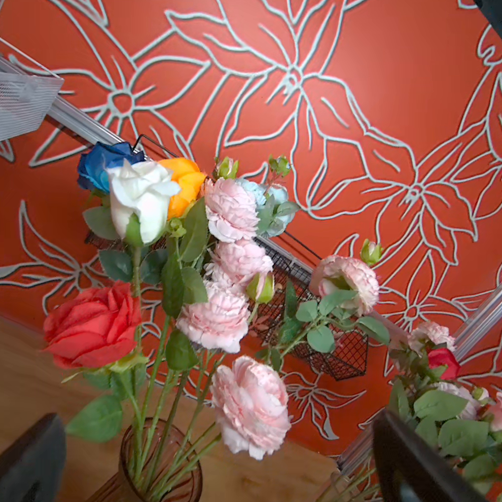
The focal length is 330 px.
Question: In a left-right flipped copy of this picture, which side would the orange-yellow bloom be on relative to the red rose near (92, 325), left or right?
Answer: Left

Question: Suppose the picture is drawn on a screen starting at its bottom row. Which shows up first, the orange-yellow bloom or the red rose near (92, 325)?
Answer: The red rose

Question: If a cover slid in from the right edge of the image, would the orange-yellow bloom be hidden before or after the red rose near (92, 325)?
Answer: Before

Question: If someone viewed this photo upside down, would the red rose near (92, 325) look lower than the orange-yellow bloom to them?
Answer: No

